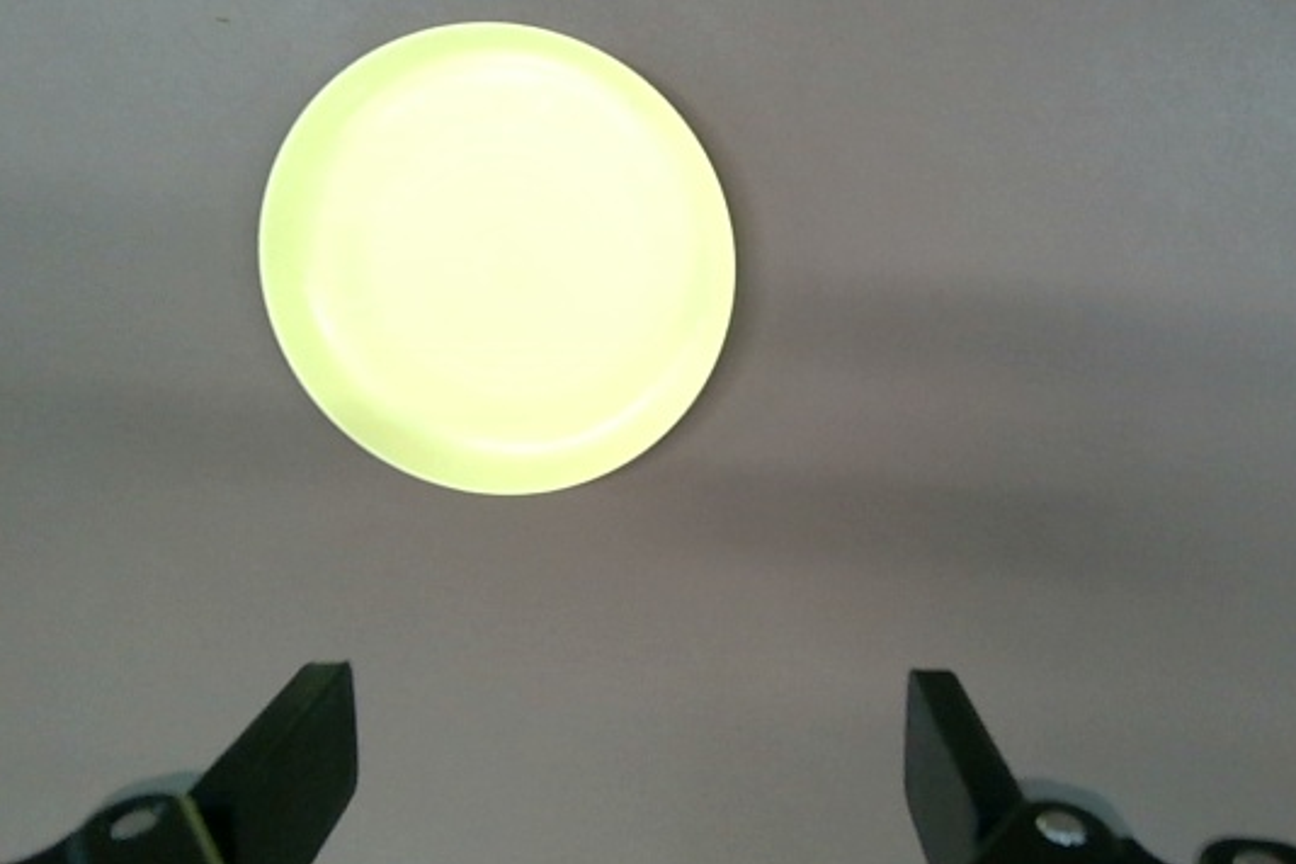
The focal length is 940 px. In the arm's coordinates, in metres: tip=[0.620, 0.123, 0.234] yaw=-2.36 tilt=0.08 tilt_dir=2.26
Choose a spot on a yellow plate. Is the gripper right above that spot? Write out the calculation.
Yellow plate: pixel (498, 239)
Where the gripper would land: (674, 393)
Gap right in the picture ≈ -0.069 m
Gap up in the picture ≈ 0.063 m
Picture right, in the arm's axes = (cos(yaw), sin(yaw)) = (cos(-2.36), sin(-2.36)) = (-0.710, -0.704)
Picture up, in the arm's axes = (-sin(yaw), cos(yaw)) = (0.704, -0.710)
Move = gap right * picture right + gap up * picture up = -0.069 * (-0.710, -0.704) + 0.063 * (0.704, -0.710) = (0.093, 0.004) m
Goal = tip + move = (0.620, 0.123) + (0.093, 0.004) = (0.713, 0.127) m
Distance to move = sqrt(0.093^2 + 0.004^2) = 0.093 m
Lined up (within 0.02 m)? 0.093 >= 0.02, so no
